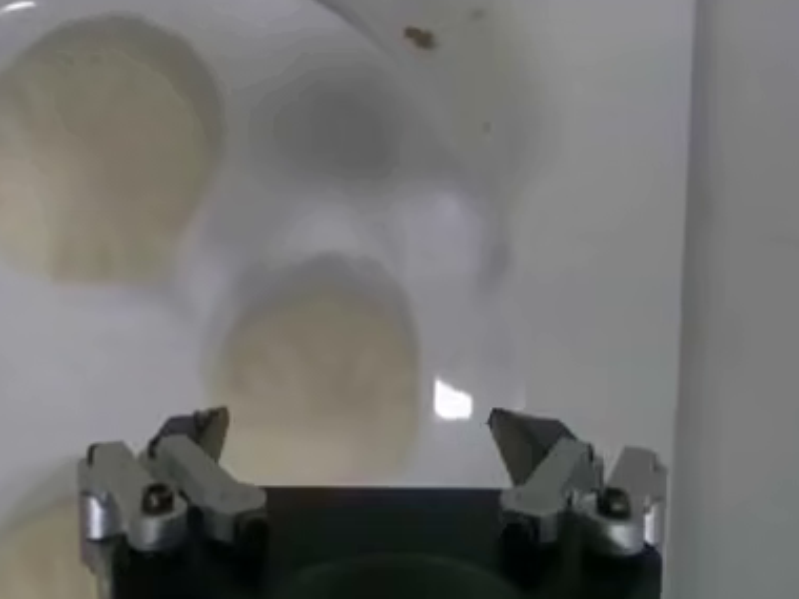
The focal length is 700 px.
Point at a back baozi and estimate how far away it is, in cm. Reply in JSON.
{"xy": [322, 364], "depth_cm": 27.8}
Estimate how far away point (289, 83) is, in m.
0.259
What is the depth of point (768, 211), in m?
0.322
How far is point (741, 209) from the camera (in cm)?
33.1
